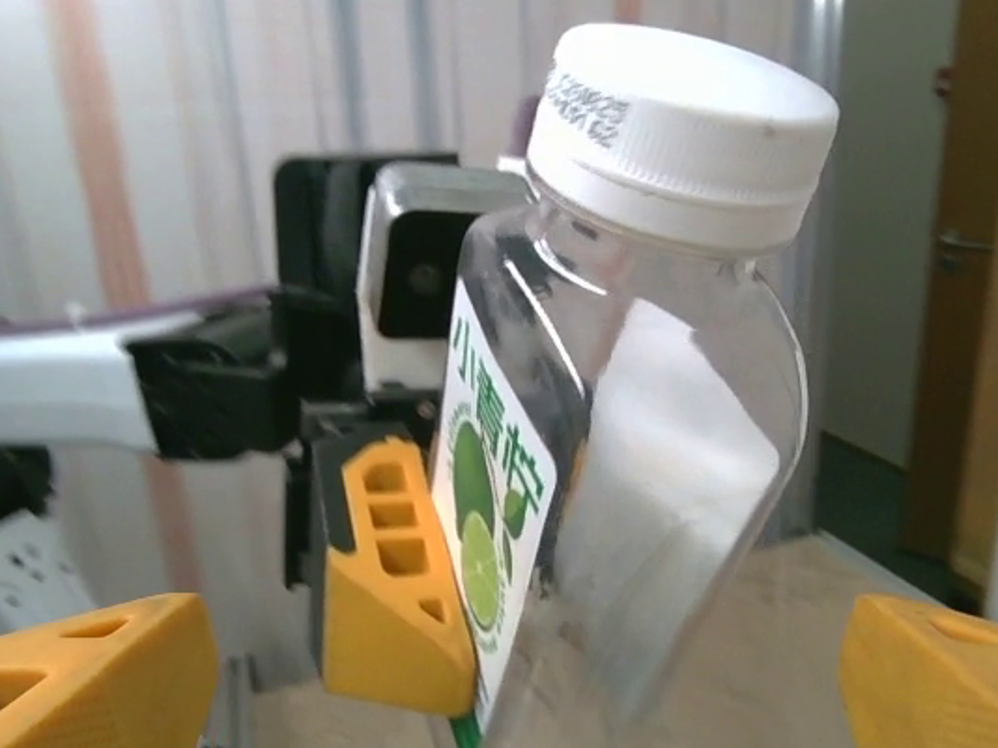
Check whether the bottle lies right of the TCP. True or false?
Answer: true
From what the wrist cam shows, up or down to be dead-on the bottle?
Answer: up
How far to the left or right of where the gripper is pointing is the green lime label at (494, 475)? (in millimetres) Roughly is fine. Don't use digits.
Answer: left by six millimetres
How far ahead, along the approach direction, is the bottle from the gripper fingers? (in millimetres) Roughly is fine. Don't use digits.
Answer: fourteen millimetres
